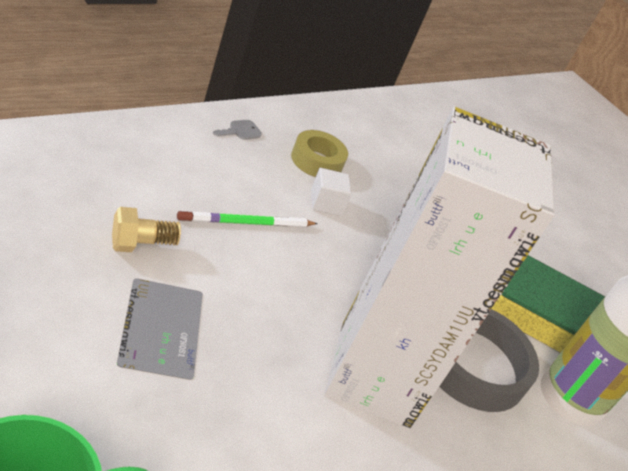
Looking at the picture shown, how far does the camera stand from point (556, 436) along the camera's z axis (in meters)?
0.64

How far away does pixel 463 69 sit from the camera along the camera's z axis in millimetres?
3316

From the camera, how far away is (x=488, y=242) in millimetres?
489

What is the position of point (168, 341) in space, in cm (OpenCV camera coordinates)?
(-10.5, 7.6, 58.9)

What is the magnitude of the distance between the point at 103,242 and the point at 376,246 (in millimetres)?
246

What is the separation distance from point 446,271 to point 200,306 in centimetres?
20.7

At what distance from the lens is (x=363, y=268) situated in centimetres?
71.9

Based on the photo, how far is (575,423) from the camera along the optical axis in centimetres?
66.1

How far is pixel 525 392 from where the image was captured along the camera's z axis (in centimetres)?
64.3

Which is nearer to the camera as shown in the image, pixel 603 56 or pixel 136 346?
pixel 136 346

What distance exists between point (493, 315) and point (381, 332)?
0.18 metres

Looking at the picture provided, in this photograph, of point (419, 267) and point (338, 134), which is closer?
point (419, 267)

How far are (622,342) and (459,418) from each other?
133 millimetres

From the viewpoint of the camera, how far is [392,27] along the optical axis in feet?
8.17

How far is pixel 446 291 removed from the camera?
0.52 metres

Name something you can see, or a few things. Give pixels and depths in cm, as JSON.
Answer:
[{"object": "box", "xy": [442, 265], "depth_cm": 50.6}]

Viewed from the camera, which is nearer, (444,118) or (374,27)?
(444,118)

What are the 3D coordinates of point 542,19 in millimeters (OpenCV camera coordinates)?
(1116, -1058, 4013)
